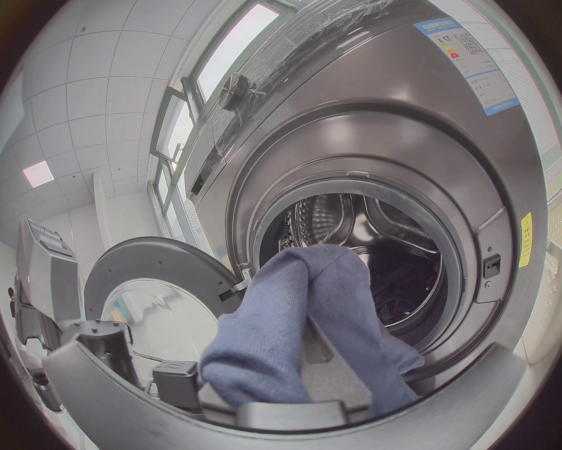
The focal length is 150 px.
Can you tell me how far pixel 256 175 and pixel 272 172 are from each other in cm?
2.9

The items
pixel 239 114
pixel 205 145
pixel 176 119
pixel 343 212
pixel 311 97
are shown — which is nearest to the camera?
pixel 311 97

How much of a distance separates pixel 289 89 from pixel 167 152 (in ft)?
9.370

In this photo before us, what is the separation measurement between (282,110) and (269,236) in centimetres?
18.7

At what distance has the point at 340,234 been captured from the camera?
1.504ft

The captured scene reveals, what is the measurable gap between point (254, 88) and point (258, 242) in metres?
0.230

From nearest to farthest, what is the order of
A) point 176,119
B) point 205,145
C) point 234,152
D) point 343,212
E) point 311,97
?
point 311,97, point 234,152, point 205,145, point 343,212, point 176,119

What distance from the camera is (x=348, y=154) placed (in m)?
0.138

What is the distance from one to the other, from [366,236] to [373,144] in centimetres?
34.1

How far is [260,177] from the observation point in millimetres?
214

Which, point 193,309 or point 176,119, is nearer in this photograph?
point 193,309

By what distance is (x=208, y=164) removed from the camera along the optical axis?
26.6 cm

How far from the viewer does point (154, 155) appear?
2.023 meters

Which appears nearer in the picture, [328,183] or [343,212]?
[328,183]

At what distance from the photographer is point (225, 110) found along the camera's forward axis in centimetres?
19.2

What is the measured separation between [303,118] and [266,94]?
0.203 ft

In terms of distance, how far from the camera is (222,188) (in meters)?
0.270

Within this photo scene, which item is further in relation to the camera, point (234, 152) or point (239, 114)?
point (234, 152)

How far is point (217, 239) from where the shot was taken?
0.342m

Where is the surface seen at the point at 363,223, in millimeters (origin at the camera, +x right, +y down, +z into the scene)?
(233, -2, 401)

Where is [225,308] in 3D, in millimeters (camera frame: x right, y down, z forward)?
(-114, 170, 272)

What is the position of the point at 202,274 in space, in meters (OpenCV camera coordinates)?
(-0.156, 0.098, 0.271)

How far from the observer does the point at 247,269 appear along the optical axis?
312 millimetres
